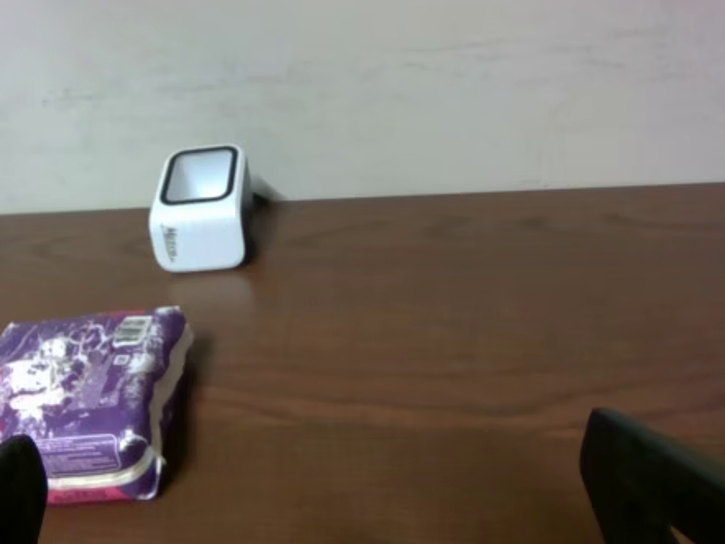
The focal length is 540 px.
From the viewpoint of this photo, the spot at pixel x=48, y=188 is 650 mm away.
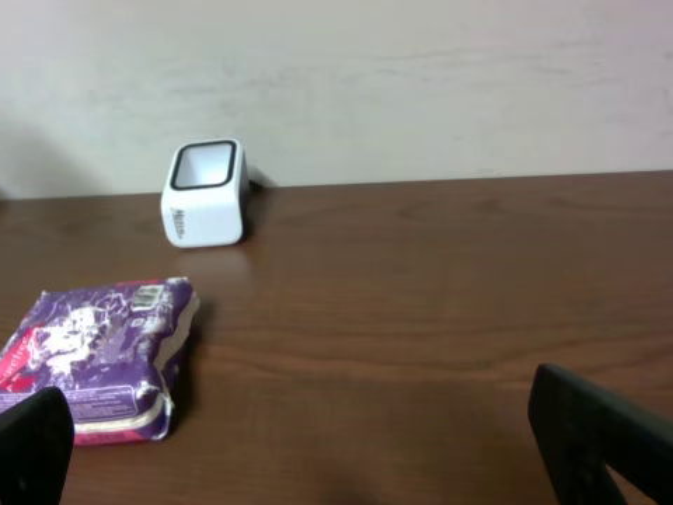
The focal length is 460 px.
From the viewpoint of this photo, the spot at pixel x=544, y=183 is 572 mm away.
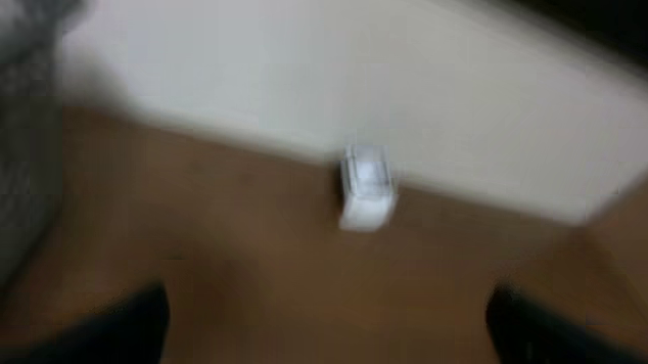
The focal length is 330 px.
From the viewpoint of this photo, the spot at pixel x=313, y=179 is 608 mm away.
